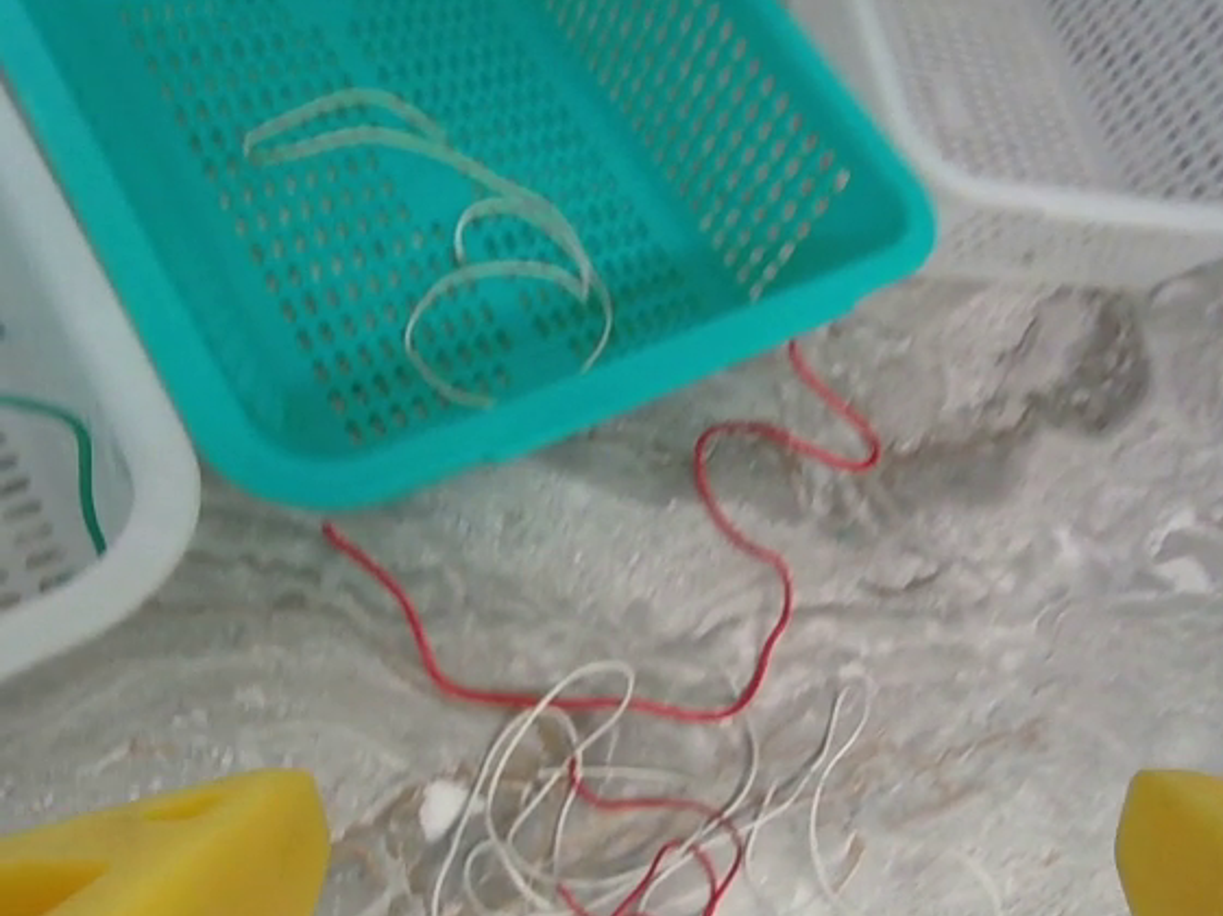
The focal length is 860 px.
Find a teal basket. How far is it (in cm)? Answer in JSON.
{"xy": [737, 203], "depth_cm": 38.3}
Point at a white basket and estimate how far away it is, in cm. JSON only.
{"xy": [1106, 127], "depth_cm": 53.2}
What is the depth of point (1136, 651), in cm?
40.0
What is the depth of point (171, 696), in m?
0.278
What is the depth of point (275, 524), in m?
0.309
